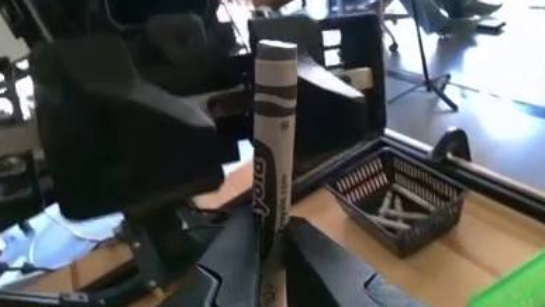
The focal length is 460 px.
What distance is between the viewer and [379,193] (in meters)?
0.661

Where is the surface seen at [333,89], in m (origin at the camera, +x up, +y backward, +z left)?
(0.017, -0.122, -0.016)

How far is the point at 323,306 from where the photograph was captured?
7.2 centimetres

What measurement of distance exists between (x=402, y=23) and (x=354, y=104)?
3.564 metres

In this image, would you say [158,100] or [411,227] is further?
[411,227]

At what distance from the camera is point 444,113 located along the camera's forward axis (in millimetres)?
2425

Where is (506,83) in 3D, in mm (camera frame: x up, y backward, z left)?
(364, -2464, -1211)

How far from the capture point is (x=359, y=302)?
67 mm

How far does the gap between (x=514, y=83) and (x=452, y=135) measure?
2.059 metres

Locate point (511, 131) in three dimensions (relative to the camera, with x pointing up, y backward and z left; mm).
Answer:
(98, -2123, -1069)

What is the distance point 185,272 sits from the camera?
0.650m

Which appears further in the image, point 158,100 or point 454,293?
point 454,293

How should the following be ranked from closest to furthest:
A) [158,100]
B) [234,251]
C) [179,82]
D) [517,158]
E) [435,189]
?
[234,251] < [158,100] < [179,82] < [435,189] < [517,158]

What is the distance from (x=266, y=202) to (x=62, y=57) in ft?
0.269

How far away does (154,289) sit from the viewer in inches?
24.87

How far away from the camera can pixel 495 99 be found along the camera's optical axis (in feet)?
7.833

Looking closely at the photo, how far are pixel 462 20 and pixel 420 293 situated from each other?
304.7 cm

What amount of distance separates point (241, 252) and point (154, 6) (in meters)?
0.135

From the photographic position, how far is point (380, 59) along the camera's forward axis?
0.669 feet

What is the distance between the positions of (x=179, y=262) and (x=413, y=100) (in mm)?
2251

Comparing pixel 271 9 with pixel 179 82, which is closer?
pixel 179 82

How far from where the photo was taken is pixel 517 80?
245.6cm

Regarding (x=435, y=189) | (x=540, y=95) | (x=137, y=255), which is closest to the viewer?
(x=435, y=189)
